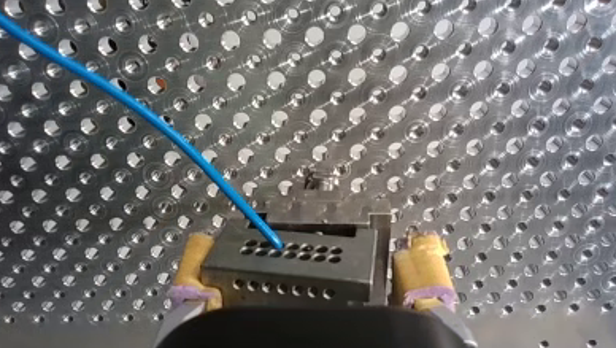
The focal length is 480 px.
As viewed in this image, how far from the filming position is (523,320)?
0.984 ft

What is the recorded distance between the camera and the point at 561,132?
24.5 centimetres

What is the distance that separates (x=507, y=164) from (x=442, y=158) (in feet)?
0.11

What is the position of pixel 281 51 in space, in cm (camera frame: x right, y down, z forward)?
(-1.3, -5.9, 23.2)

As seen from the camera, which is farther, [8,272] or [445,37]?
[8,272]

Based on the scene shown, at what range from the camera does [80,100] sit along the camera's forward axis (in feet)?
0.81

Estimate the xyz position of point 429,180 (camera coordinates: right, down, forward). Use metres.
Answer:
(0.066, 0.003, 0.260)

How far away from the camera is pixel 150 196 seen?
0.886 feet

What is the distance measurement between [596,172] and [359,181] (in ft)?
0.41

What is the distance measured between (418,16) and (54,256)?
9.78 inches

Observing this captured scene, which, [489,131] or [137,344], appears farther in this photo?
[137,344]

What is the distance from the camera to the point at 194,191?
0.879ft

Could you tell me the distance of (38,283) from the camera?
0.987 feet

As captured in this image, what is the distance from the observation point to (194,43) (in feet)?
0.76

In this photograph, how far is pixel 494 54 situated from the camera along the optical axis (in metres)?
0.23

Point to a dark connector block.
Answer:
(304, 277)

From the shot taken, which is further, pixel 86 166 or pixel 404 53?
pixel 86 166

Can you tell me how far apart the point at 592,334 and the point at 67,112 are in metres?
0.34

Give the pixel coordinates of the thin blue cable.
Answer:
(167, 134)
